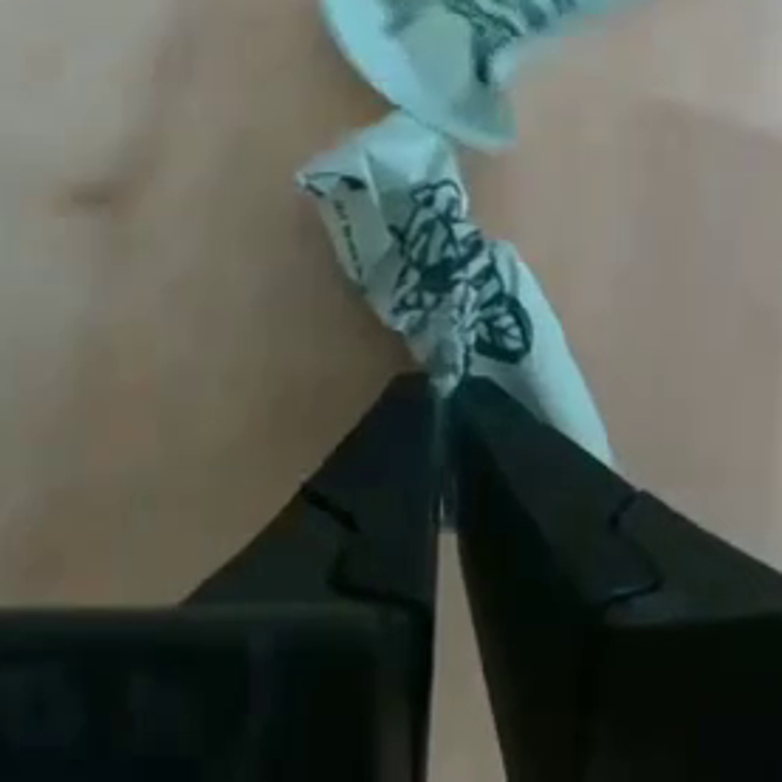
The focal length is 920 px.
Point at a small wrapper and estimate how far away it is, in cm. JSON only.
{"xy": [447, 283], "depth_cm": 10.6}
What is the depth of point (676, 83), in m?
0.125
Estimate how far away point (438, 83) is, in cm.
11.2
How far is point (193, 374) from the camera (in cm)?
10.6
